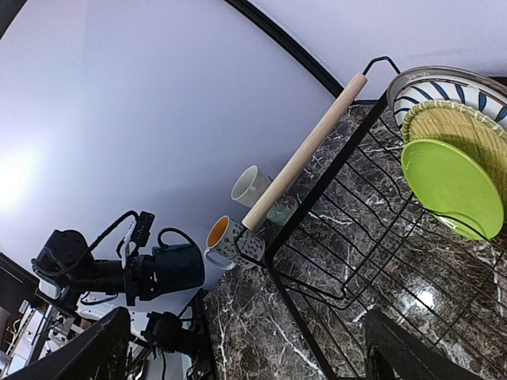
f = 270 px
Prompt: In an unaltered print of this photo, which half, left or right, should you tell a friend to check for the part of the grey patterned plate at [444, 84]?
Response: Right.

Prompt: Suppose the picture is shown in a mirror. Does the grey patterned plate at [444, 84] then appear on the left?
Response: Yes.

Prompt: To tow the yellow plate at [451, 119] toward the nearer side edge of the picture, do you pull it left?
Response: No.

